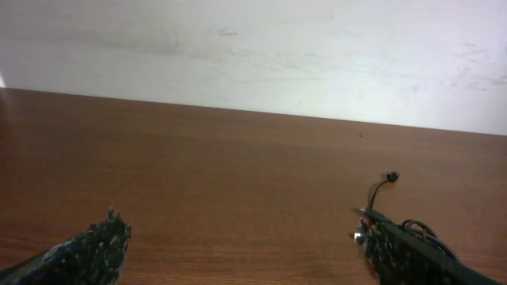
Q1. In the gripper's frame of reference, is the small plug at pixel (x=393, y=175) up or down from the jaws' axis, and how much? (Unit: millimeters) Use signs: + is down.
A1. 169

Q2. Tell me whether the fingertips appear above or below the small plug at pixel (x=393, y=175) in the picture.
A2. below

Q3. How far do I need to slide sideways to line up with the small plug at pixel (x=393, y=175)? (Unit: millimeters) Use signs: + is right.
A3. 237

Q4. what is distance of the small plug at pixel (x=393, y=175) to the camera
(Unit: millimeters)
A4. 436

